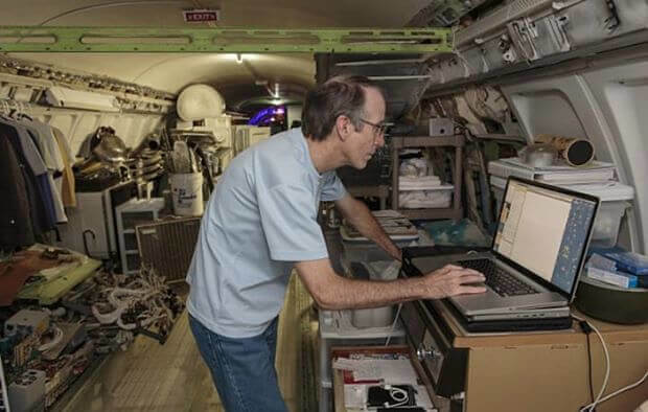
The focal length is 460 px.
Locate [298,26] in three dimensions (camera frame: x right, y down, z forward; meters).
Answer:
(-0.18, -1.25, 3.17)

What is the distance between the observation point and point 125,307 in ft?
10.4

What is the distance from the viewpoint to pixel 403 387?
152cm

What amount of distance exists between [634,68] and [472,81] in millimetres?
973

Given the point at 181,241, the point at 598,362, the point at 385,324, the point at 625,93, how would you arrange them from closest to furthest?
the point at 598,362
the point at 625,93
the point at 385,324
the point at 181,241

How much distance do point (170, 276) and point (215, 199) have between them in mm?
2956

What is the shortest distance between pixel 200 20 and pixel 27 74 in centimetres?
124

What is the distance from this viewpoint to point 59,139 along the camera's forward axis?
3.64 meters

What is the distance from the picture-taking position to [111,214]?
419cm

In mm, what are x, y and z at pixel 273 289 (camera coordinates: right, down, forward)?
(-170, 279, 1529)

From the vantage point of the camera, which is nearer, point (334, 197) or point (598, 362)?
point (598, 362)

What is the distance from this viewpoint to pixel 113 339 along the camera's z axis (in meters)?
3.05

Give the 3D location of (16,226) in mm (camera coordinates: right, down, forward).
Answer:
(-1960, 130, 2902)

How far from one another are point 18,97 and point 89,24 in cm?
77

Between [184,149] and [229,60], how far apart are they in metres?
1.52

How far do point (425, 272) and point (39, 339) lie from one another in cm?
229

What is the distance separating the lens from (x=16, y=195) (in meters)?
2.88

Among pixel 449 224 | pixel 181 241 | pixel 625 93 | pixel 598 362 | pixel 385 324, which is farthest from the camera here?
pixel 181 241

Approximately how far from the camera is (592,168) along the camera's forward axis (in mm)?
1479

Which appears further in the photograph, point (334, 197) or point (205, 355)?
point (334, 197)

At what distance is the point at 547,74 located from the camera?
162 centimetres

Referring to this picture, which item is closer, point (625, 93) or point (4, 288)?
point (625, 93)

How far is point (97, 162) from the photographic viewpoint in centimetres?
455
